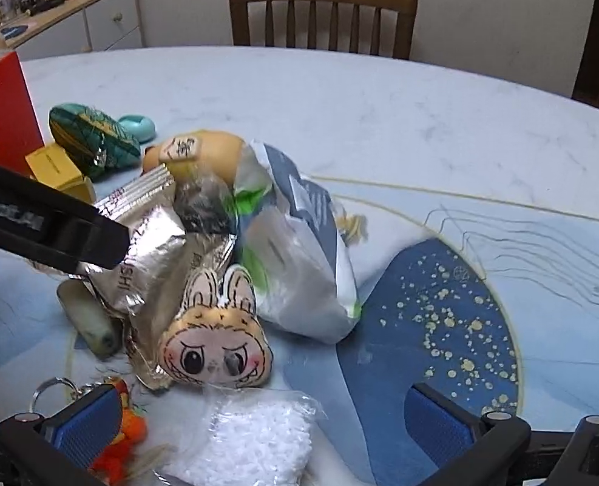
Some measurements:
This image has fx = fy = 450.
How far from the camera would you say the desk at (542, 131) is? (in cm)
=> 43.7 cm.
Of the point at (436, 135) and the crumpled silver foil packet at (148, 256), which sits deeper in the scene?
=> The point at (436, 135).
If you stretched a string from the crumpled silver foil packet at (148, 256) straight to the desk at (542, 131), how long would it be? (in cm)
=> 42.7 cm.
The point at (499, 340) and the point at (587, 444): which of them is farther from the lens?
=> The point at (499, 340).
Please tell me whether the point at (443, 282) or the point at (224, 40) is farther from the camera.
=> The point at (224, 40).
